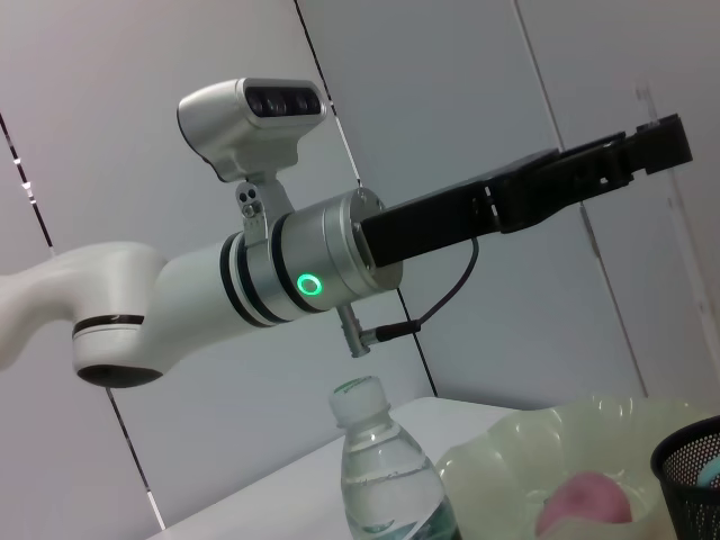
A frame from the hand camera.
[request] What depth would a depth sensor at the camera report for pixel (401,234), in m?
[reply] 0.338
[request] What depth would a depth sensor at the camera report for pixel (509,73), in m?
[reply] 0.632
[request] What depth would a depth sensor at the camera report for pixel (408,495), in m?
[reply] 0.381
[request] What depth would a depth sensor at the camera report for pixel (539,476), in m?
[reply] 0.573
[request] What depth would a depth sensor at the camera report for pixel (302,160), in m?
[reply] 0.937
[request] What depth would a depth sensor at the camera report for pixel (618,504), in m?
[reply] 0.441
